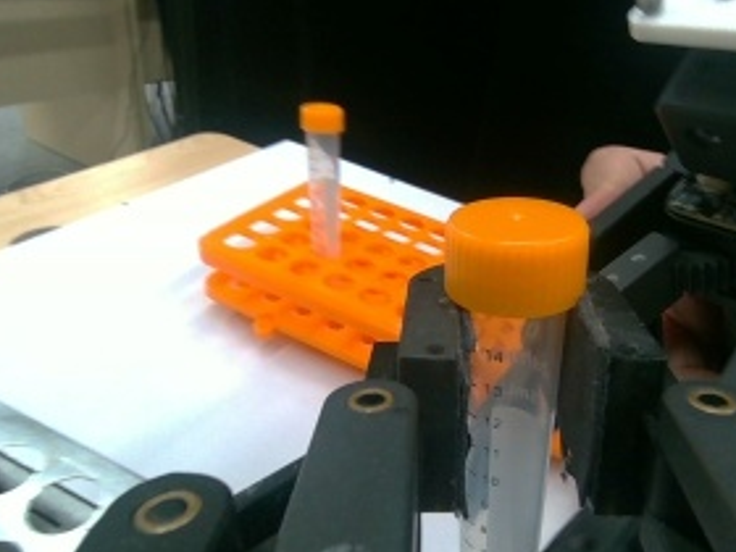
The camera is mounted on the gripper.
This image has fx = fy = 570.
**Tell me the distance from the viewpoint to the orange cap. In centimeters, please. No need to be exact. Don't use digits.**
eight centimetres

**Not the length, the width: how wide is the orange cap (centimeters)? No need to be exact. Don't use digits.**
two centimetres

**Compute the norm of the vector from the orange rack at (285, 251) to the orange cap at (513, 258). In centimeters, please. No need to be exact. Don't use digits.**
twenty-seven centimetres

